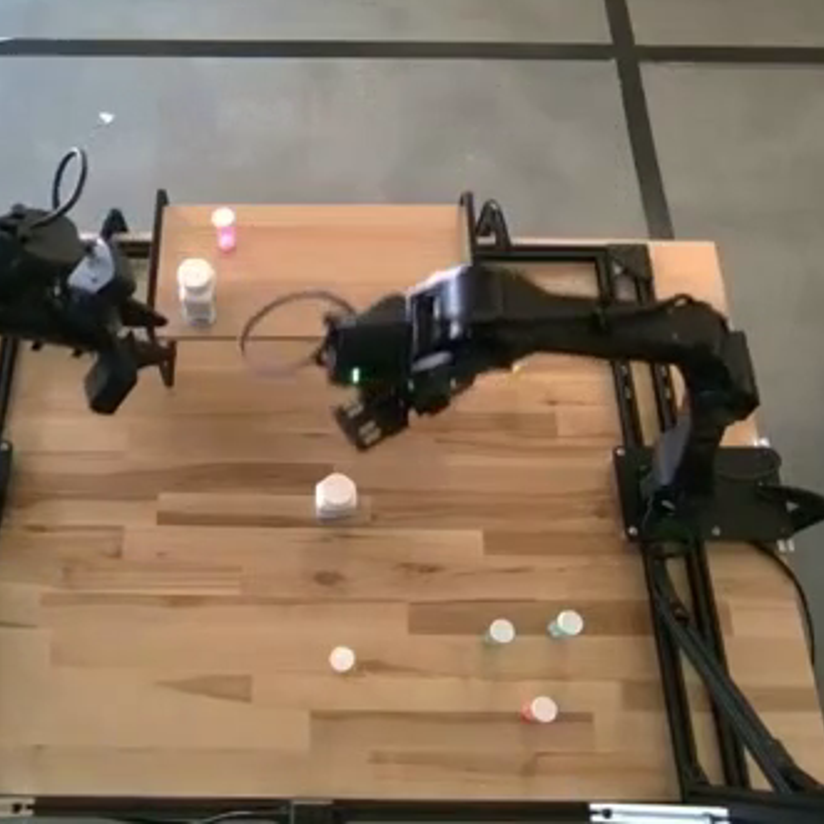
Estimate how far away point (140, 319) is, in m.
0.84
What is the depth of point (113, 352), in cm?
73.8
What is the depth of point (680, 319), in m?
0.63
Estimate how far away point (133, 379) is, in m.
0.73
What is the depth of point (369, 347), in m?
0.65
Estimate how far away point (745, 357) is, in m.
0.69
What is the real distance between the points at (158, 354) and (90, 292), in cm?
10.8
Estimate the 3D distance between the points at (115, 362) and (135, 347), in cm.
3.6
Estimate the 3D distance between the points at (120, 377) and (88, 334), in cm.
6.7
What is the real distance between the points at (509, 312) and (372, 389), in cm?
21.6
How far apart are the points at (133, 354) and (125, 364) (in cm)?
1.9
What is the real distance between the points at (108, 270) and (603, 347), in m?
0.43
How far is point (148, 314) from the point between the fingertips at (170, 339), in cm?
3.5
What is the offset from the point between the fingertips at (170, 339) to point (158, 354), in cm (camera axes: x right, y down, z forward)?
-0.7, 1.7, -3.7
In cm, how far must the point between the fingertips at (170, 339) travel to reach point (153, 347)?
4.5
